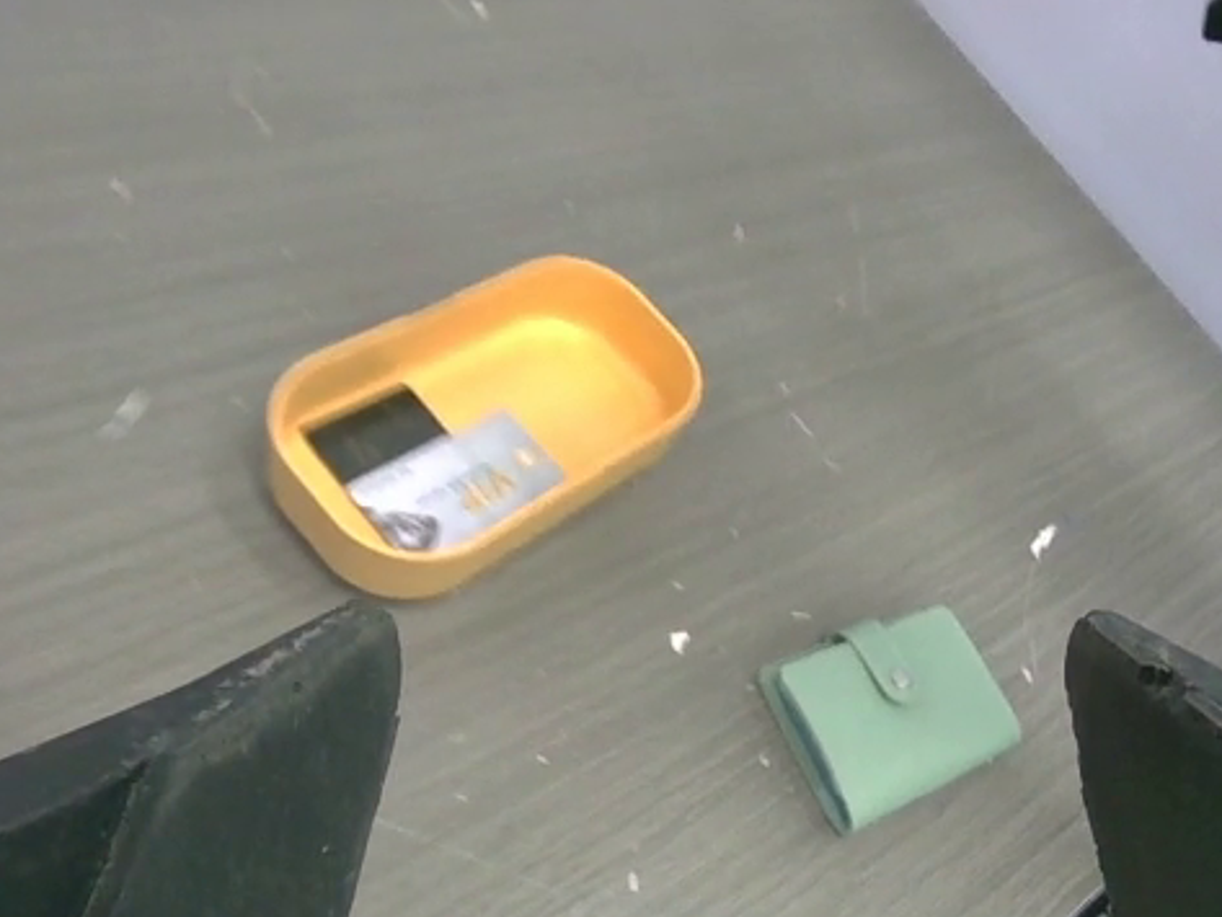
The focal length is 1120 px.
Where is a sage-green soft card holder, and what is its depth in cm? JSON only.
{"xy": [890, 706], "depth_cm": 48.4}
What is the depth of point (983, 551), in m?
0.579
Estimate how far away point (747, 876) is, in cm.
43.6
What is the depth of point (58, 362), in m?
0.436
